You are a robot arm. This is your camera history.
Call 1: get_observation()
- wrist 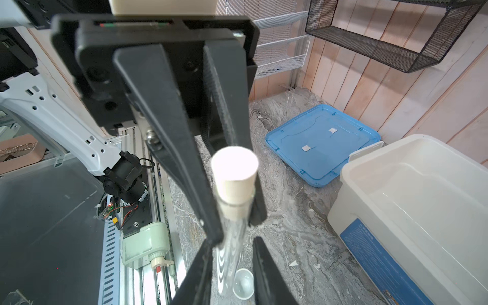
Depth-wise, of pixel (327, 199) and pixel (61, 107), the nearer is pixel (61, 107).
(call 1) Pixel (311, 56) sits 29.1 inches from the camera.
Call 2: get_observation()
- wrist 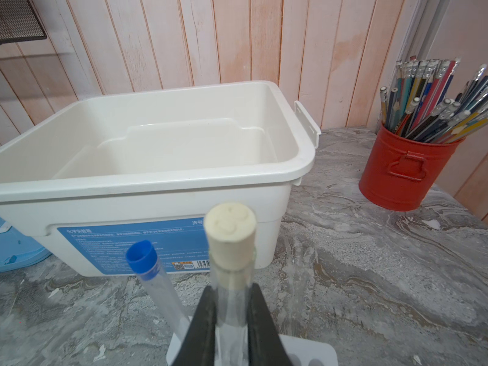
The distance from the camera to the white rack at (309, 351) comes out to 6.9 inches.
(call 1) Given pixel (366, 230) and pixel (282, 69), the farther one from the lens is pixel (282, 69).
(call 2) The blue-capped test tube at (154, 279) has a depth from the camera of 4.6 inches.
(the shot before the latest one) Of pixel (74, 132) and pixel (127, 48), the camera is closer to pixel (127, 48).
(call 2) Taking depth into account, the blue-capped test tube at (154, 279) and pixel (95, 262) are 7.1 inches apart.
